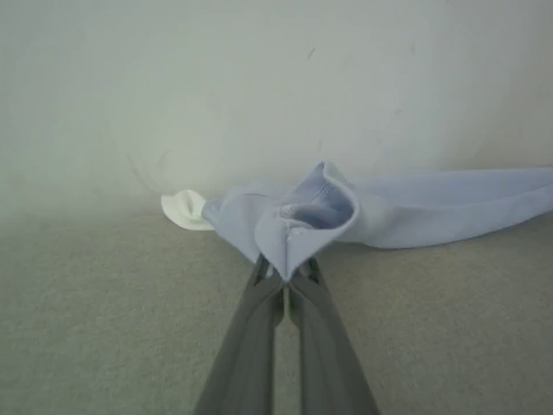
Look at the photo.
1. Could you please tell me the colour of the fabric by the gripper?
Pale blue
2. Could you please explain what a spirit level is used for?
A spirit level is used to check whether a surface is horizontal or vertical.
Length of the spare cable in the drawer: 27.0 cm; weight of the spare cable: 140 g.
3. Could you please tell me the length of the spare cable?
27.0 cm
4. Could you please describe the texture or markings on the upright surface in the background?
It is mostly plain and smooth, with a few faint scuff-like marks.
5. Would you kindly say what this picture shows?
A gripper's two dark fingers are at a bunched piece of fabric, with a plain flat surface below and a pale wall behind.
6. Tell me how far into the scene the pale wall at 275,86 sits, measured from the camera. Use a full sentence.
Looking through the camera, the pale wall at 275,86 is about 366 millimetres away.
